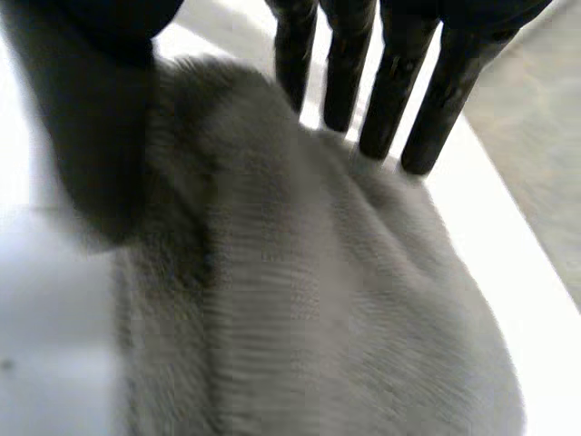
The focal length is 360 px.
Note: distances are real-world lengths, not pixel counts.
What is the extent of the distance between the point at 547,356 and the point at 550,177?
358 millimetres

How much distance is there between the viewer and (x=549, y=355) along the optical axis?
15.59 inches

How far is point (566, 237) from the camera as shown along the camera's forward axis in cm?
57.7

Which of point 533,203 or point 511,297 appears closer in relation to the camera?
point 511,297

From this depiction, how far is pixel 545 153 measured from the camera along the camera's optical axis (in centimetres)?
63.3

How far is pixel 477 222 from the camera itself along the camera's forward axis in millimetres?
489

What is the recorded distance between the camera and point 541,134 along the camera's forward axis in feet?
2.118

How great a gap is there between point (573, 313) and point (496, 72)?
504mm

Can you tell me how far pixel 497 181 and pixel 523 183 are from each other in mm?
42

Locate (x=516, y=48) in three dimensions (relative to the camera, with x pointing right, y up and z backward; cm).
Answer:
(46.8, 33.9, -72.2)

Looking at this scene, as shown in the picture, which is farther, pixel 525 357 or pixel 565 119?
pixel 565 119

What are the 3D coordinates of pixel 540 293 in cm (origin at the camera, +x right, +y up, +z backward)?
(34.1, -10.6, -47.7)

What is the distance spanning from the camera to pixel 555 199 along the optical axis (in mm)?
603

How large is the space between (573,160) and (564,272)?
0.190m

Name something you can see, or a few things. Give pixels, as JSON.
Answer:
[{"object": "grey towel", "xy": [318, 301]}]

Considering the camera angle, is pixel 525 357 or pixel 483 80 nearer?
pixel 525 357

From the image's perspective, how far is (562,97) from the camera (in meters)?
0.633

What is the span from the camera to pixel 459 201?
0.492 m
